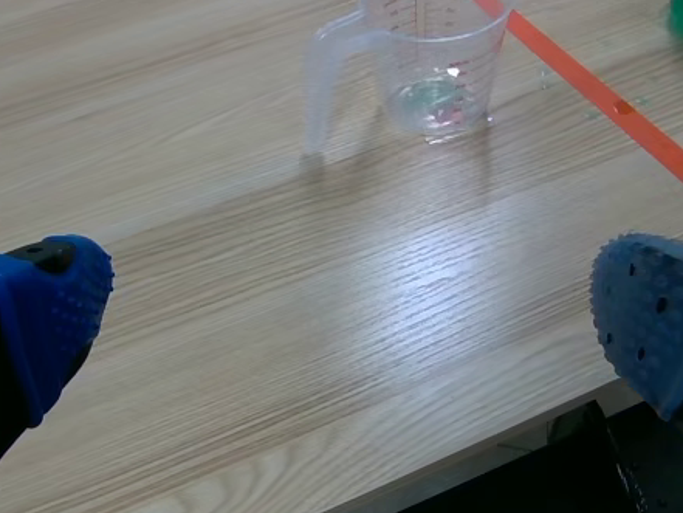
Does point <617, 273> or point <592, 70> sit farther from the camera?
point <592, 70>
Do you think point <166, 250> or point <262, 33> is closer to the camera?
point <166, 250>
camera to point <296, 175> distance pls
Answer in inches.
15.7 inches
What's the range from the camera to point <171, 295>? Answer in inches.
13.7 inches
